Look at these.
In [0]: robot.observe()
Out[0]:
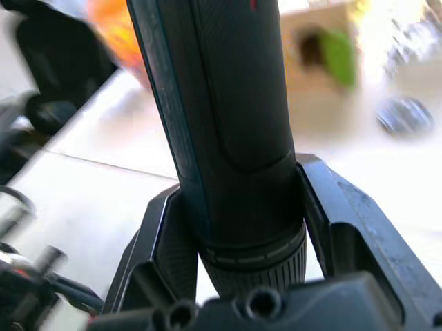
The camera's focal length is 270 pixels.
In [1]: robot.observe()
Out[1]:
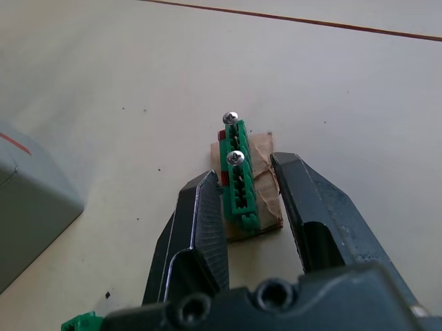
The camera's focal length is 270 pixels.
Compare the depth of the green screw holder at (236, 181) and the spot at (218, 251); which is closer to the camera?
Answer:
Should be the spot at (218, 251).
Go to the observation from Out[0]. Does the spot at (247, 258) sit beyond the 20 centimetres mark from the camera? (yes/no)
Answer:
No
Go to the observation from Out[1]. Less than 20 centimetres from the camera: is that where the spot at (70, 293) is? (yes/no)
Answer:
Yes
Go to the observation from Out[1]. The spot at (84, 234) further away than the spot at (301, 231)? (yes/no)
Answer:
Yes
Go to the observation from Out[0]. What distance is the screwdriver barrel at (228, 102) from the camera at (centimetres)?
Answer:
I'd say 6.2 centimetres.
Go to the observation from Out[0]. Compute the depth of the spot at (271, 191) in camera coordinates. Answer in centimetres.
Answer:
It's 7.1 centimetres away.
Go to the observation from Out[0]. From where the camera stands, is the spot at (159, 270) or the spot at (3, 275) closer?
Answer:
That's the spot at (159, 270).
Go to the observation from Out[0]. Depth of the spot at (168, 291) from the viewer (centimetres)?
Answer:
The spot at (168, 291) sits about 6.3 centimetres away.
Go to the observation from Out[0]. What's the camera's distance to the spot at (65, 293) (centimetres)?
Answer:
Close to 22.2 centimetres.
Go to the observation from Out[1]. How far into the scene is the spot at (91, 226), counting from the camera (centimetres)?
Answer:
Maybe 13.6 centimetres.
